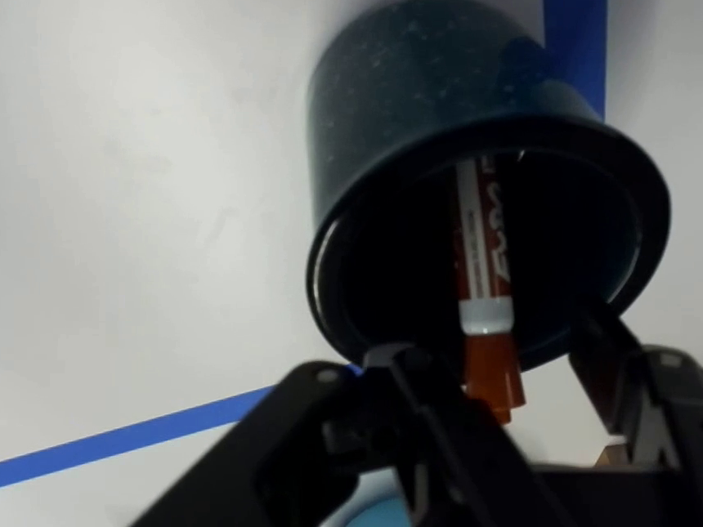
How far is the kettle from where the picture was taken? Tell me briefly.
I can't tell, because I don't see any kettle.
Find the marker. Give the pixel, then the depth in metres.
[484, 253], 0.183 meters
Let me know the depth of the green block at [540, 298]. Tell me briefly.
I don't see a green block.
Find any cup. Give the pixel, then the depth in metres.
[433, 73], 0.159 meters
